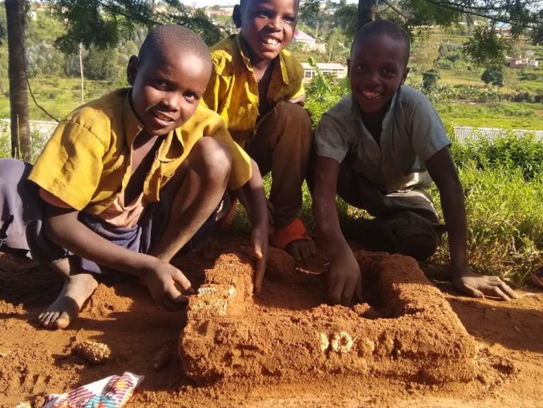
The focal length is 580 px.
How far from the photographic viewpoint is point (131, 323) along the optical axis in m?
2.13

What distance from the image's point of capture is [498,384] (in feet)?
5.67

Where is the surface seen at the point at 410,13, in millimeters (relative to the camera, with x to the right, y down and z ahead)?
(1153, -1582, 4714)

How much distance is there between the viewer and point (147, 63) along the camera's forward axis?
2.07 meters

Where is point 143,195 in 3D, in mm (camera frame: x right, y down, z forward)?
(-497, -34, 2278)

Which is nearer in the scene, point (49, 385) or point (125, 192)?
point (49, 385)

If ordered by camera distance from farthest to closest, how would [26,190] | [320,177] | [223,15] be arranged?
1. [223,15]
2. [320,177]
3. [26,190]

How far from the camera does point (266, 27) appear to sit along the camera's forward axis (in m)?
2.67

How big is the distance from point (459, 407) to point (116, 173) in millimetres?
1379

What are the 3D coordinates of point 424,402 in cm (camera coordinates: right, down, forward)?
(43, 55, 163)

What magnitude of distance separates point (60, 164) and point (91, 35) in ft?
10.4

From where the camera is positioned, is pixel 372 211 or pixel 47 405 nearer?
pixel 47 405

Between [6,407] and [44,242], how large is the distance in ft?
2.22

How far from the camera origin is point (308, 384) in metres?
1.68

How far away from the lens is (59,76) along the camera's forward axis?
34.8m

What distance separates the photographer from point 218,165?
223 cm

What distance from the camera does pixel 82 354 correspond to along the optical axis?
1.87 meters

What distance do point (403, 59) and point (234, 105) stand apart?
82cm

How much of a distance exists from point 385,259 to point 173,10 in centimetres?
361

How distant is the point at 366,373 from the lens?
66.6 inches

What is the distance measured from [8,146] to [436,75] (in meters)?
37.4

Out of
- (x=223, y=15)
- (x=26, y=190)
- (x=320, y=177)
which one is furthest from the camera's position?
(x=223, y=15)
